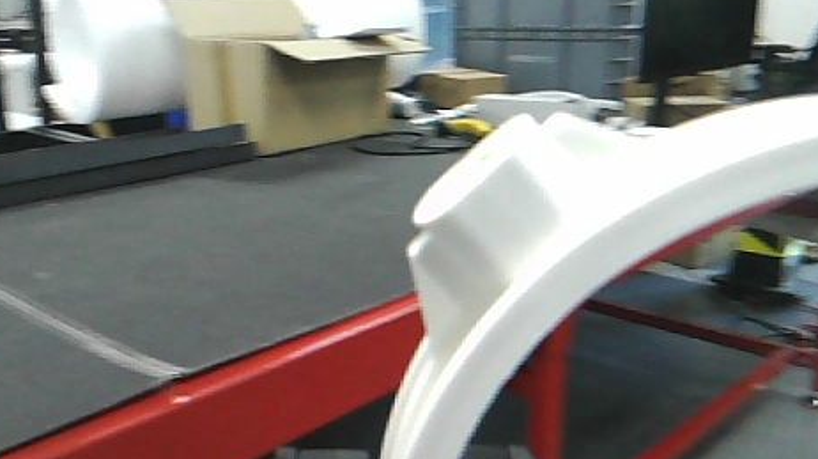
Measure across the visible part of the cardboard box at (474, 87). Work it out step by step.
Physical size: about 22.4 cm
Endpoints: (420, 87), (505, 87)
Size in the image = 505 - 420 = 85 px
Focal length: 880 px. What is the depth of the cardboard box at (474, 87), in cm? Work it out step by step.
Distance = focal length * physical size / size in the image = 880 * 22.4 / 85 = 231.9 cm
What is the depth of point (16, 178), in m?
1.532
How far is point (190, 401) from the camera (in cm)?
84.0
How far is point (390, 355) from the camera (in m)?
1.022
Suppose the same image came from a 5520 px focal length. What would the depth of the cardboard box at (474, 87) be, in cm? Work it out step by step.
Distance = focal length * physical size / size in the image = 5520 * 22.4 / 85 = 1454.7 cm
